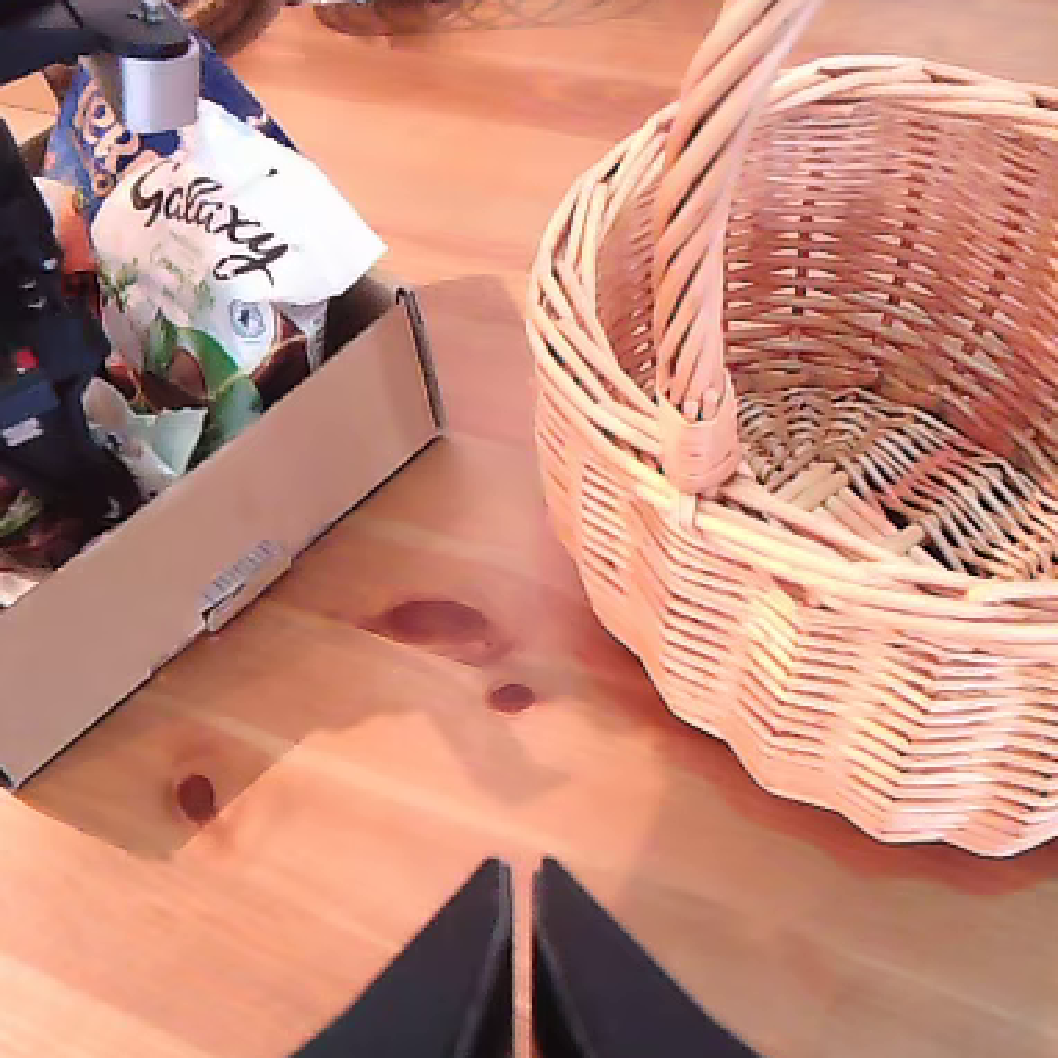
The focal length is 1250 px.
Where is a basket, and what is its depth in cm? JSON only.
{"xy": [954, 391], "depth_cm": 41.7}
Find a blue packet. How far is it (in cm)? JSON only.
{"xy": [90, 145], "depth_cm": 45.9}
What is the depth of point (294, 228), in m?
0.409
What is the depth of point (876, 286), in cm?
40.3
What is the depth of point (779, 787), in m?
0.332
